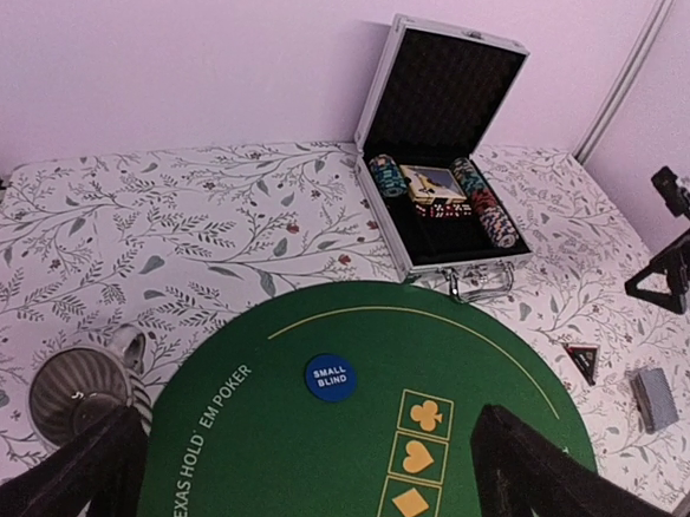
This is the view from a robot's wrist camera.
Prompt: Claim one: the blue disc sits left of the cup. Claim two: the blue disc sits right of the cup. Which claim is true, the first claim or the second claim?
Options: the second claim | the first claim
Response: the second claim

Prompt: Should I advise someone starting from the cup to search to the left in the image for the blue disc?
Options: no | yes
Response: no

